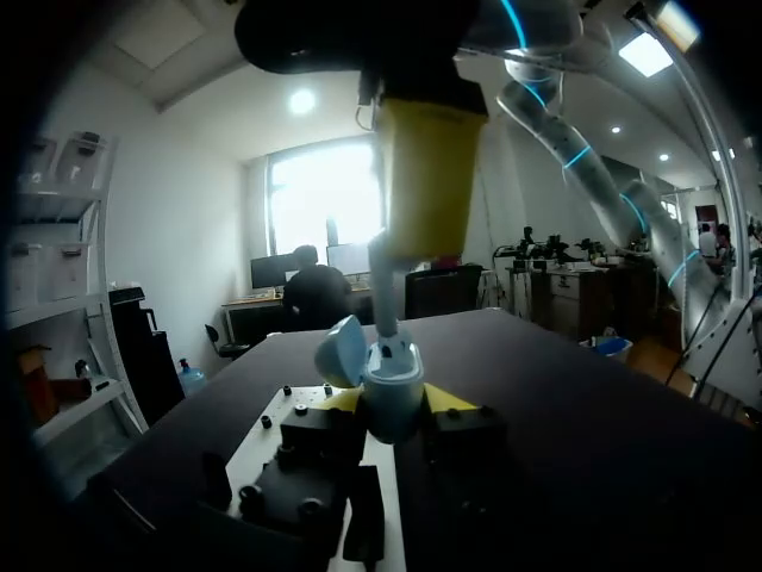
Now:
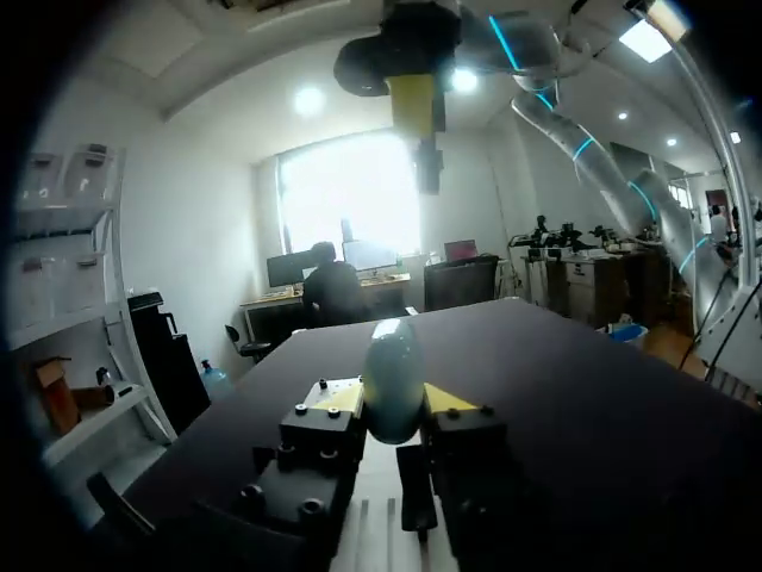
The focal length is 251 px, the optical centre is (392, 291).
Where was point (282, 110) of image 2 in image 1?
[276, 110]
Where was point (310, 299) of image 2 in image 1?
[290, 302]
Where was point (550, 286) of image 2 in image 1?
[534, 298]
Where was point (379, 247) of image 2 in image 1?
[363, 252]
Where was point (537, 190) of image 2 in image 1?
[525, 201]
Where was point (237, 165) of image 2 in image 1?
[227, 163]
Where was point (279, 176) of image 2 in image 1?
[268, 178]
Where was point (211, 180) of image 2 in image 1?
[200, 177]
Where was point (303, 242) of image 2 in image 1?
[286, 244]
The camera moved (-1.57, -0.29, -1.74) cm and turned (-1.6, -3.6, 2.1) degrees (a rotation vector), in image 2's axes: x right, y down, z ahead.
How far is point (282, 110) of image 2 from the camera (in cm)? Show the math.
In image 1: (276, 110)
Lens distortion: too large to triangulate
Depth by eye ≈ 176.4 cm
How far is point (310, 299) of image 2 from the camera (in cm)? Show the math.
In image 1: (290, 302)
Lens distortion: small
With the camera's turn undone = (290, 302) rotated by (1.6, 3.6, -2.1) degrees = (308, 298)
Disparity in x = 308 - 310 = -2 px, too small to triangulate
Depth by eye ≈ 173.1 cm
